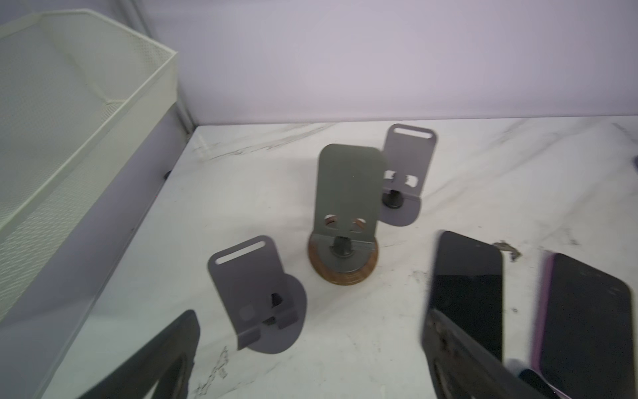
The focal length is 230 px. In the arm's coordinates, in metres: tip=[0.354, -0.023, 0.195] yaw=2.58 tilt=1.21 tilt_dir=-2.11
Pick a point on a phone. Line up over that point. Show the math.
Phone: pixel (466, 294)
Spot straight below the gripper: (323, 378)
Offset right in the image ≈ 0.167 m
Offset up in the image ≈ 0.069 m
Image right, in the arm's axes = (cos(yaw), sin(yaw)) = (cos(2.58), sin(2.58)) = (-0.846, 0.533)
Image up, in the arm's axes = (-sin(yaw), cos(yaw)) = (-0.533, -0.846)
Move = offset right × image right + offset up × image up = 0.167 × (-0.846, 0.533) + 0.069 × (-0.533, -0.846) = (-0.178, 0.031) m
Target = tip + move = (0.354, -0.023) + (-0.178, 0.031) = (0.176, 0.008) m
Length of the move = √((-0.178)² + 0.031²) = 0.181 m
Lined up before moving (within 0.02 m)? 0.181 ≥ 0.02, so no
